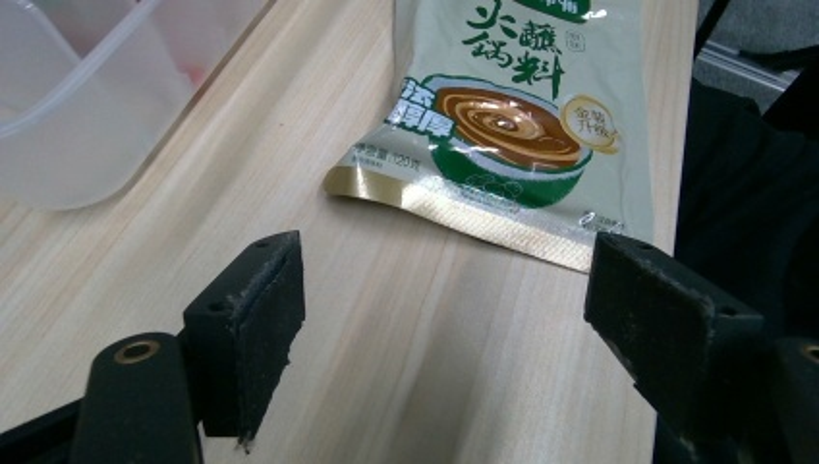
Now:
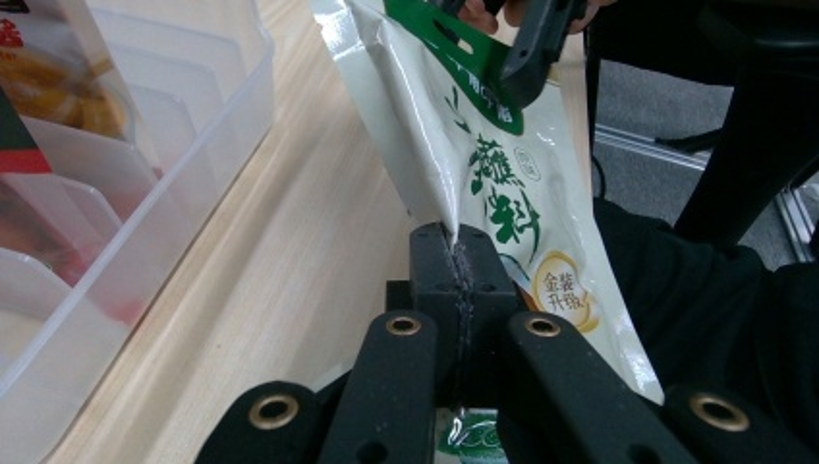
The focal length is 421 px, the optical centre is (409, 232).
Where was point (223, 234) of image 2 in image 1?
[286, 22]
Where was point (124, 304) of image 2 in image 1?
[190, 54]
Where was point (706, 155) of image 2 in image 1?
[792, 76]
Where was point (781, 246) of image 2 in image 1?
out of view
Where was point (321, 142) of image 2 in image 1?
out of view
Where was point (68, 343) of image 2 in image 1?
[139, 64]
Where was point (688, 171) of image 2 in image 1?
[769, 92]
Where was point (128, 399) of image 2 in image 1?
[193, 159]
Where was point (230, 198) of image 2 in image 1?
out of view
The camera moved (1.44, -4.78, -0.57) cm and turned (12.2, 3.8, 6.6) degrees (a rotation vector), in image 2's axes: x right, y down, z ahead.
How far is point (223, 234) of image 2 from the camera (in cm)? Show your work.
Same point in image 1: (286, 22)
Lens distortion: small
Corrected for the turn = (286, 22) rotated by (-12.2, -3.8, -6.6) degrees = (248, 137)
Parallax in y = 137 − 234 = -97 px
Pixels from centre = 137 − 232 = -95 px
Depth = (focal length × move down − pixels from centre × move ahead) / parallax = (421 × (-4.78) − (-95) × (-0.57)) / (-97) = (-2012.38 − 54.15) / (-97) = -2066.53 / (-97) = 21.3 cm
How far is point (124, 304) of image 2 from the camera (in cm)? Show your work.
Same point in image 1: (190, 54)
Lens distortion: small
Corrected for the turn = (190, 54) rotated by (-12.2, -3.8, -6.6) degrees = (154, 174)
Parallax in y = 174 − 304 = -130 px
Pixels from centre = 174 − 232 = -58 px
Depth = (focal length × move down − pixels from centre × move ahead) / parallax = (421 × (-4.78) − (-58) × (-0.57)) / (-130) = (-2012.38 − 33.06) / (-130) = -2045.44 / (-130) = 15.7 cm
